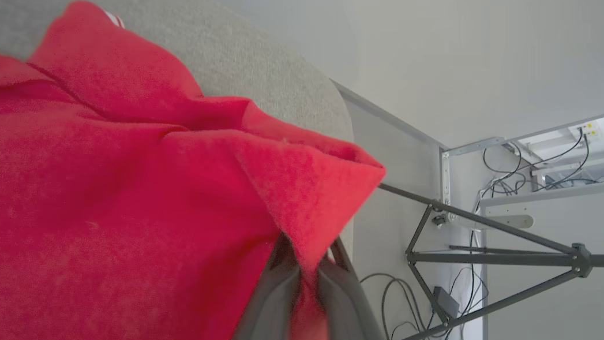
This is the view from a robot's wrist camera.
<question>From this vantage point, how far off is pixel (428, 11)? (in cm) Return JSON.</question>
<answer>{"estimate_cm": 51.1}</answer>
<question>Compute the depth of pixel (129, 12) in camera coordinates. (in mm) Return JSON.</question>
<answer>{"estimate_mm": 205}</answer>
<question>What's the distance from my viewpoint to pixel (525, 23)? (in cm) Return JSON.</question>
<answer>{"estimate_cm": 51.7}</answer>
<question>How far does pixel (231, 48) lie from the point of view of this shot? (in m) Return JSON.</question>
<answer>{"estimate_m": 0.250}</answer>
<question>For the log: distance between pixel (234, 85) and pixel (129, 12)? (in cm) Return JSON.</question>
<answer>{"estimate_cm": 8.3}</answer>
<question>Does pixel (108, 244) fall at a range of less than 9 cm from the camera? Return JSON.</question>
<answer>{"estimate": false}</answer>
